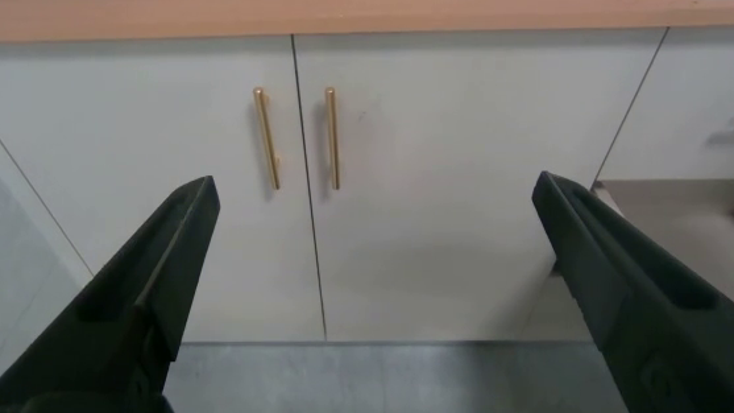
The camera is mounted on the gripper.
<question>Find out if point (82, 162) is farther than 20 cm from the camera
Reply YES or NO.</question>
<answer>YES</answer>
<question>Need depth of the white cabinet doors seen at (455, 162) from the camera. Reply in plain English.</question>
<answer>Depth: 60.9 cm.</answer>
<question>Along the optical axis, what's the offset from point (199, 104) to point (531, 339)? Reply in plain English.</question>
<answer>47.6 cm.</answer>
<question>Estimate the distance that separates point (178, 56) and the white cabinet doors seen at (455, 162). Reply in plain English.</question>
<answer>Around 38.0 cm.</answer>
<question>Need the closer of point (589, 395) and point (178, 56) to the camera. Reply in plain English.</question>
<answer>Point (178, 56) is nearer the lens.</answer>
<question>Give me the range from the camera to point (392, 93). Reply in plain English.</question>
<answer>Estimated at 52.6 cm.</answer>
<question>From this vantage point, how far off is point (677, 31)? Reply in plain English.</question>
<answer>I'd say 48.8 cm.</answer>
